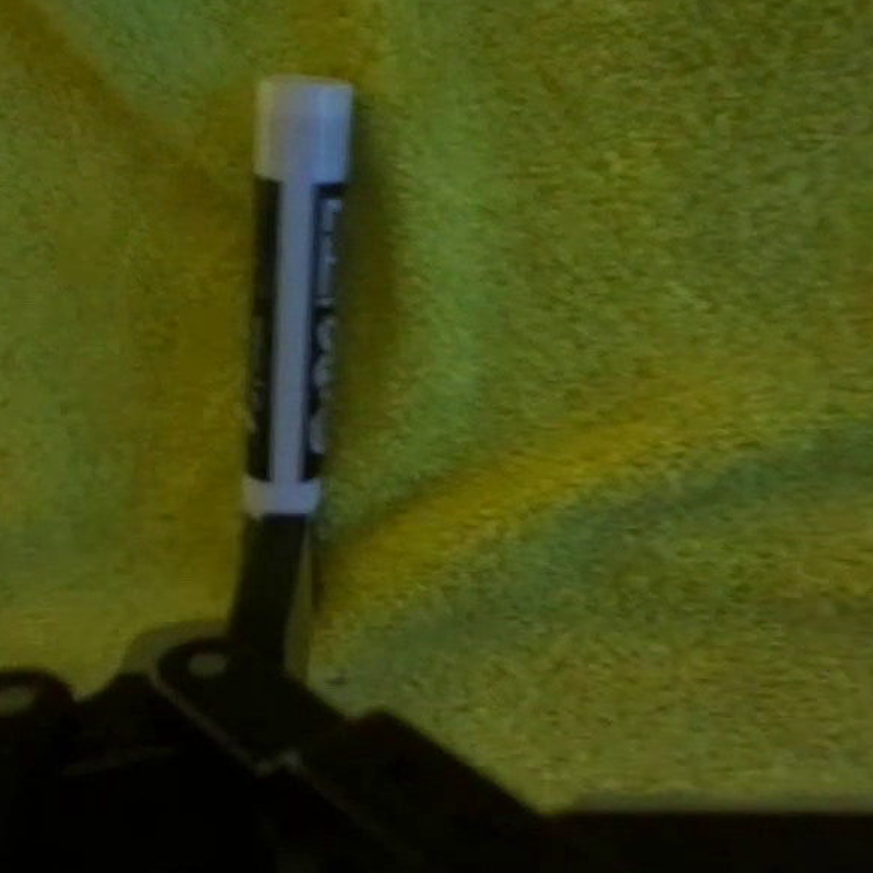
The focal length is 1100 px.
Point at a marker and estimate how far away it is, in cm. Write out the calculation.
Position in the image: (306, 104)
Edge pixels: (250, 372), (331, 376)
Size in pixels = √((331 - 250)² + (376 - 372)²) = 81 px
True size ≈ 1.7 cm
Depth = focal length × true size / size in pixels = 1100 × 1.7 / 81 = 23.1 cm
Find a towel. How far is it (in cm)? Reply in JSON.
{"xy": [720, 63], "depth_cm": 20.1}
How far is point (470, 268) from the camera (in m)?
0.23
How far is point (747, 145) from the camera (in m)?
0.20
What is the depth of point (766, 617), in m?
0.23
